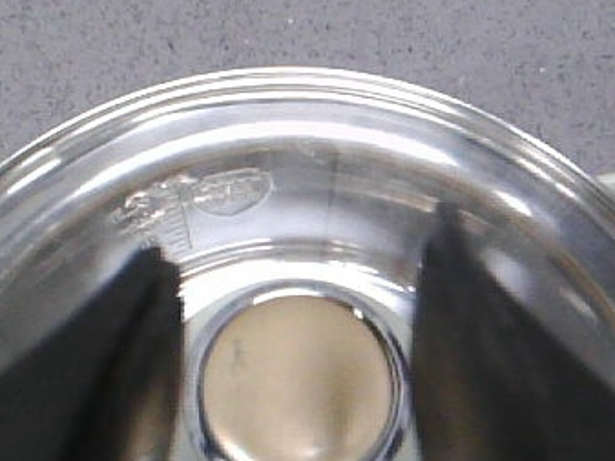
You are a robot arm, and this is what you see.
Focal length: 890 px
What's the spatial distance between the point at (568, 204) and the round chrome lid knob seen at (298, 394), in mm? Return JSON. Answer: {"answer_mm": 127}
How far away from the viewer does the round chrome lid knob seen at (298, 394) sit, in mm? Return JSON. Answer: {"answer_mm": 180}
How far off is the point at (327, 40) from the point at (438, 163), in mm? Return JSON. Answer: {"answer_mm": 204}
